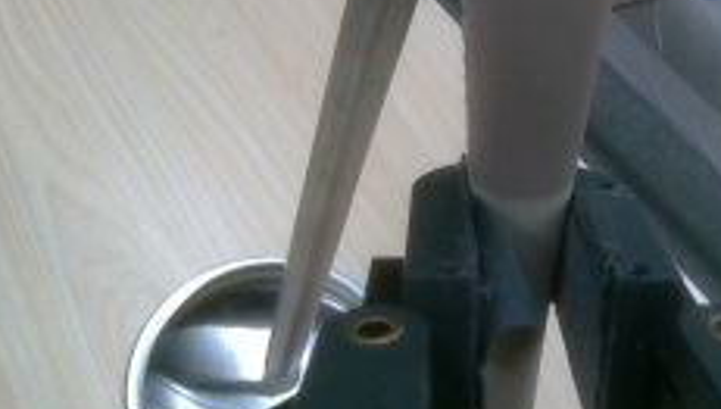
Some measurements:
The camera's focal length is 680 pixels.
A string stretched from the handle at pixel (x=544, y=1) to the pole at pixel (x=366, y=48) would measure 123 mm.
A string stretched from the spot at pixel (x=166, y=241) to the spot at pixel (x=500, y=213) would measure 347 mm.
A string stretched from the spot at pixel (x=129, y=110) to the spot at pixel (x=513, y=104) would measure 425 mm.
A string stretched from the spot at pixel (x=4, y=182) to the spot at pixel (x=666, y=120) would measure 1623 mm.
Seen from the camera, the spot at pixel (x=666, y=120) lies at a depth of 1678 mm.
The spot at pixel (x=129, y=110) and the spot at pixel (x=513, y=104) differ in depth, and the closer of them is the spot at pixel (x=513, y=104).
